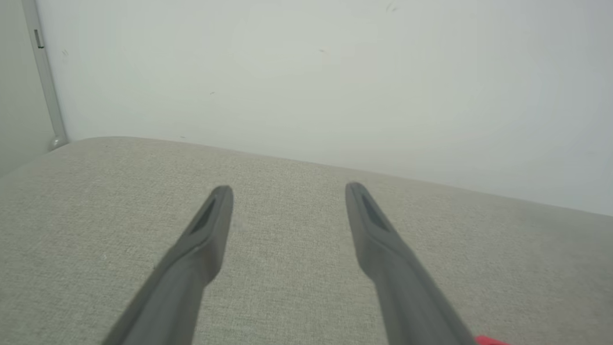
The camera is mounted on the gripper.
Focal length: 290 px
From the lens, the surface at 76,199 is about twenty-nine centimetres away.
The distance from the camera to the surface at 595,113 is fifty-eight centimetres.
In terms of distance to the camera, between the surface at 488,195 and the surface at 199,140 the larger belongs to the surface at 199,140.
